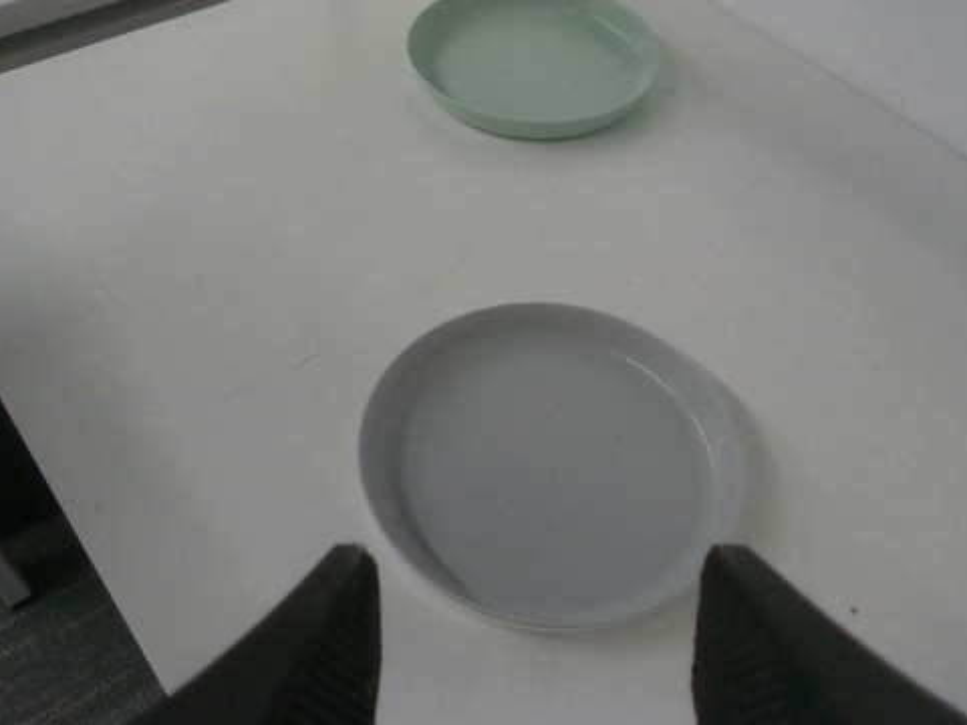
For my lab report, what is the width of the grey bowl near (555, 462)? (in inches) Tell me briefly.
The grey bowl near (555, 462) has a width of 7 inches.
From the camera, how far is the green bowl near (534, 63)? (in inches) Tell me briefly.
The green bowl near (534, 63) has a depth from the camera of 26 inches.
